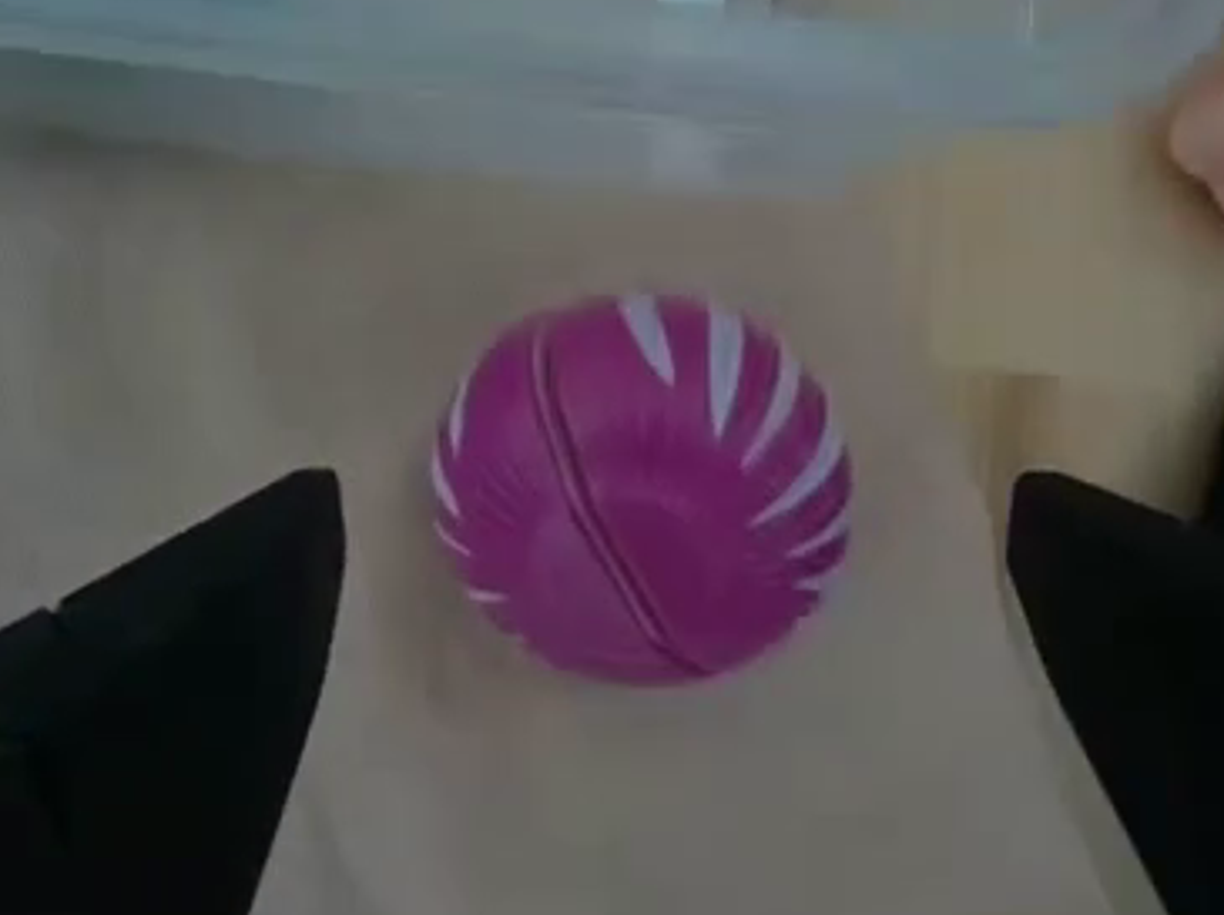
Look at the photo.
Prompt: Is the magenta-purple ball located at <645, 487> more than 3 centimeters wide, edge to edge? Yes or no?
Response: Yes.

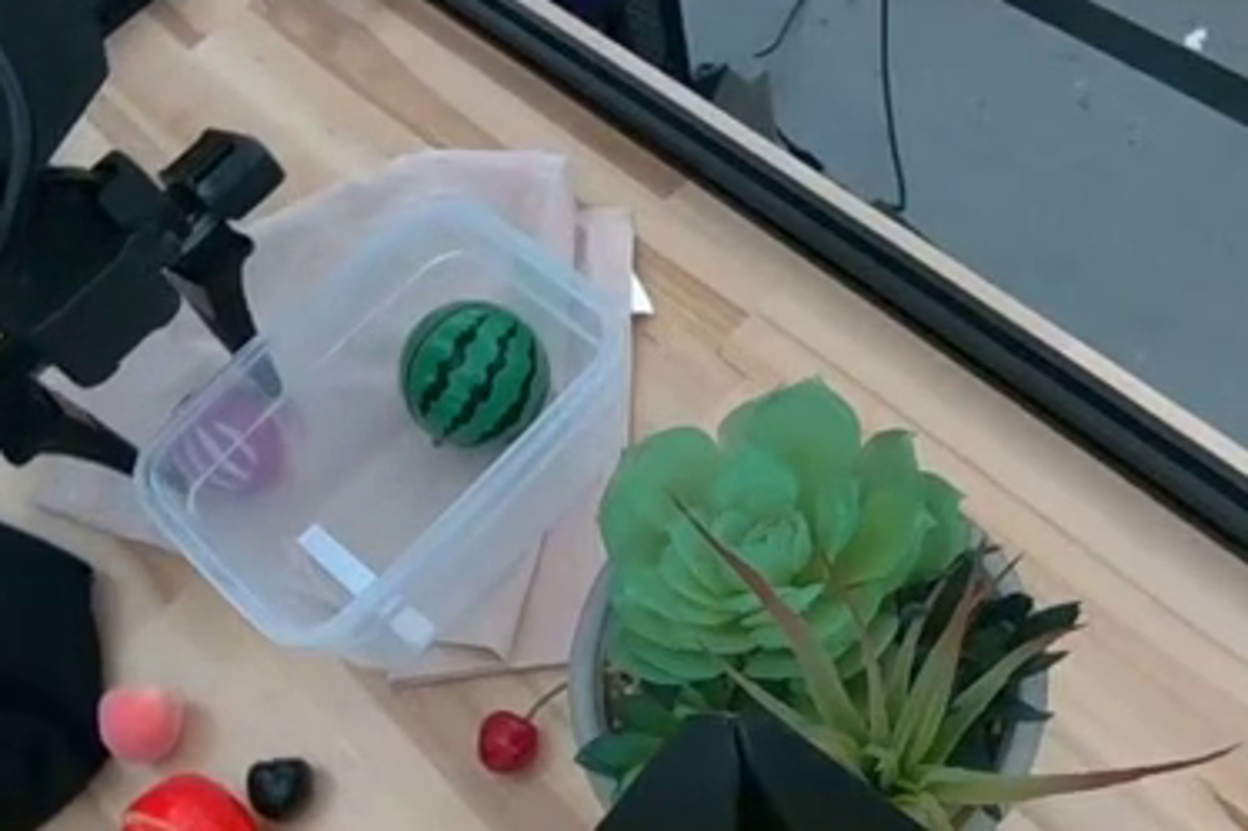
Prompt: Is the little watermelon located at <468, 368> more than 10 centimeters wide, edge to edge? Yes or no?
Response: No.

